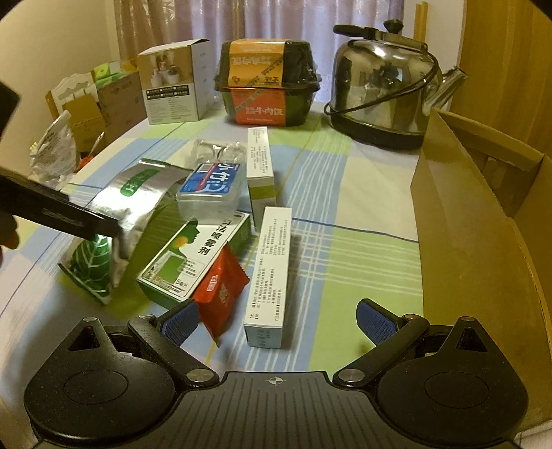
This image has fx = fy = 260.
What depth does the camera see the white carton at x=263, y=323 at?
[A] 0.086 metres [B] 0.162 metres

B

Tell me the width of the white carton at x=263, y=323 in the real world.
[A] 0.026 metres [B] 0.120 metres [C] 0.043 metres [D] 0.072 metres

A

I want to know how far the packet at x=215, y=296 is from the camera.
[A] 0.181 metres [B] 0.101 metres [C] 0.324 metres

A

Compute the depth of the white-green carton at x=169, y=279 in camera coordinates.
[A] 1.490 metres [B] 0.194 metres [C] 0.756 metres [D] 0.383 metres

B

